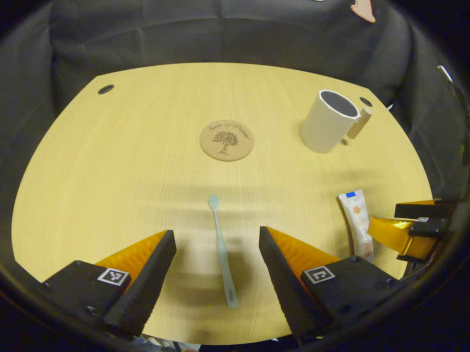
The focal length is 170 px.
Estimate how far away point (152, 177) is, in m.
0.239
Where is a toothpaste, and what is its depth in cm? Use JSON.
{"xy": [351, 198], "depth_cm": 20.0}
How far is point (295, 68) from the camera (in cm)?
51.5
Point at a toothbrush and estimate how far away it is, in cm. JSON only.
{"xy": [215, 206], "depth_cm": 21.7}
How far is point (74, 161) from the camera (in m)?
0.247
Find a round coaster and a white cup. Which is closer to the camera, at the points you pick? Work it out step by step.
Round coaster: at (228, 138), depth ≈ 28.7 cm
White cup: at (334, 114), depth ≈ 20.7 cm
Depths: 20.7 < 28.7
Closer: white cup
